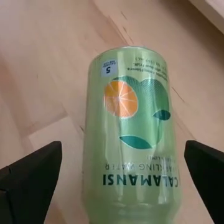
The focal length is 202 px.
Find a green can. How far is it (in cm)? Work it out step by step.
Location: (136, 124)
Edges: (85, 135), (173, 135)
Span in pixels = 173 - 85 = 88 px
True span ≈ 5.3 cm
Distance from the camera = focal length · true span / span in pixels = 202 · 5.3 / 88 = 12.2 cm
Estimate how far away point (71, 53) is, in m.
0.215
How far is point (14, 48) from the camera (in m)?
0.213
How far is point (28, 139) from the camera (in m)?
0.177
